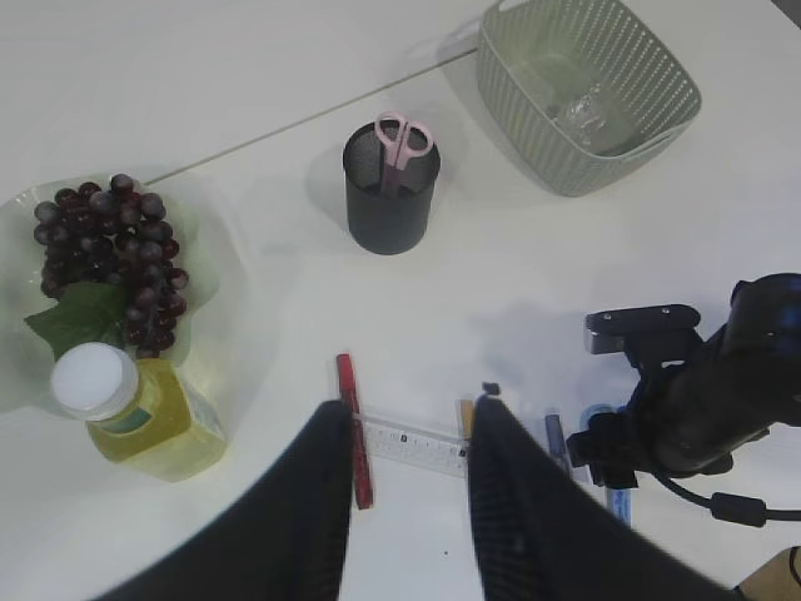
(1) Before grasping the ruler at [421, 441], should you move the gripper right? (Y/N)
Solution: Y
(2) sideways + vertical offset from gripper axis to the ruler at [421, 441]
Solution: 1.2 cm right and 24.4 cm down
